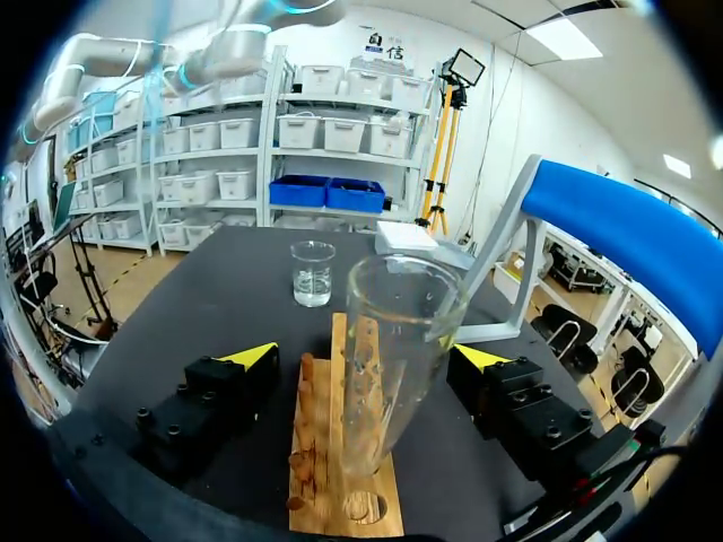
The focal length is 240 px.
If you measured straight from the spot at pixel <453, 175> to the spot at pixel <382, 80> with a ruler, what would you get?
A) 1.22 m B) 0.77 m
A
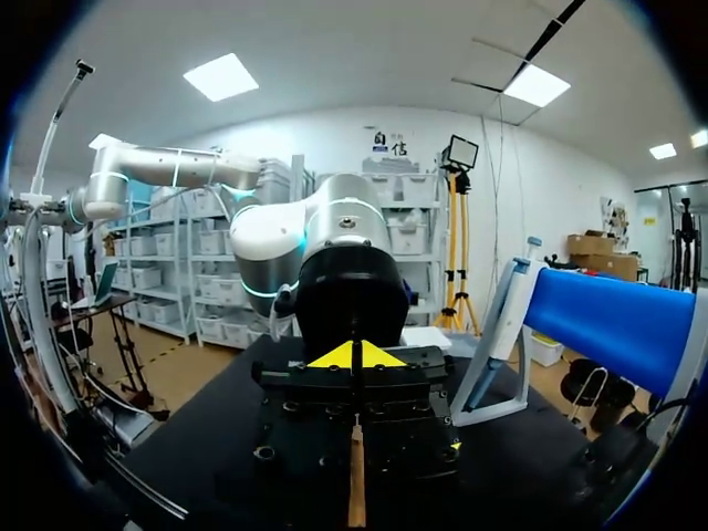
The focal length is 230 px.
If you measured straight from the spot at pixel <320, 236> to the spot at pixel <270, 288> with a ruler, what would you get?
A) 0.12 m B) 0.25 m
A
